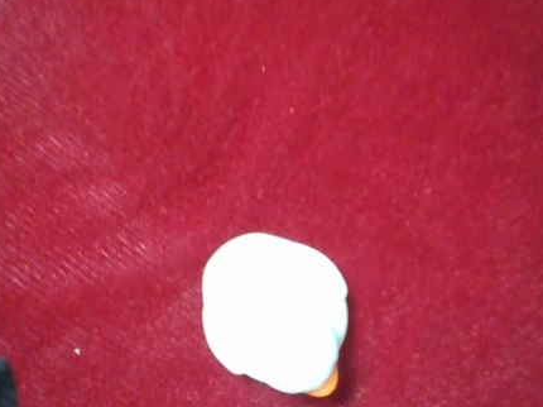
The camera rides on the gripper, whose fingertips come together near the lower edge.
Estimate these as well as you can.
Along the approach axis, how far is the small white duck ahead of the jaws? I need it in m. No need to be exact. Reply in plain English.
I'd say 0.09 m.

